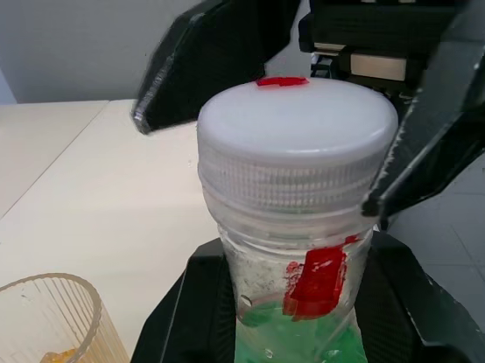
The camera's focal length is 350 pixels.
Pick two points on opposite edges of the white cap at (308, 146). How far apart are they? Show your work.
Real size ~ 3.3 cm
Edge pixels: (199, 146), (388, 146)
Size in pixels = 388 - 199 = 189 px
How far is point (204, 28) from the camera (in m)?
0.079
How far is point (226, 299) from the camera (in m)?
0.068
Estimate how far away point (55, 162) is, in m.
0.461
